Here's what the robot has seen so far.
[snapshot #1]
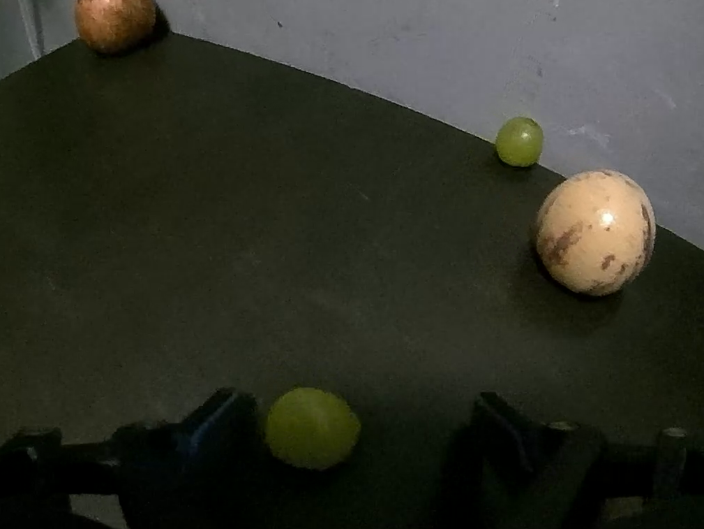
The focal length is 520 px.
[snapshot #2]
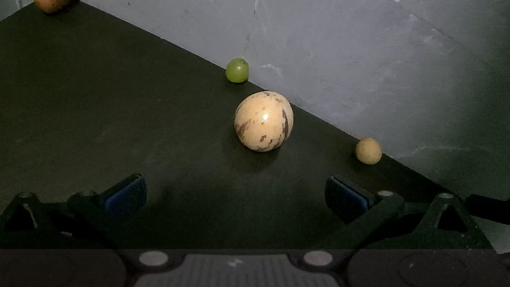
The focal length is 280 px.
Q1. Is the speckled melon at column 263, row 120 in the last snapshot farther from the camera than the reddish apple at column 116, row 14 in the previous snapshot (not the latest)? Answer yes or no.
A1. No.

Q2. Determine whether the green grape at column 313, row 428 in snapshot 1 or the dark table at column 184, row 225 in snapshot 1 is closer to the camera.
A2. The green grape.

